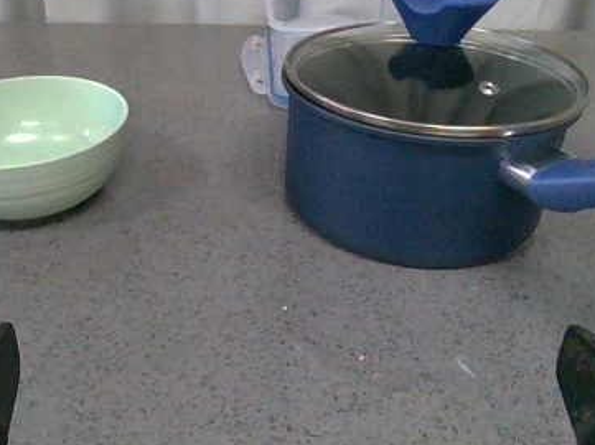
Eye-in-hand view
Prompt: Point to a dark navy pot.
Response: [435, 144]

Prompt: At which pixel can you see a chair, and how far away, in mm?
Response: This image doesn't seem to have a chair in it.

Prompt: Can you tell how far the spot at [187, 292] is from the camera?
Response: 347 millimeters

Prompt: The spot at [427, 201] from the spot at [2, 295], distance?
Response: 228 millimeters

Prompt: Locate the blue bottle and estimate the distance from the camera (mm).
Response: I can't tell, because I don't see any blue bottle.

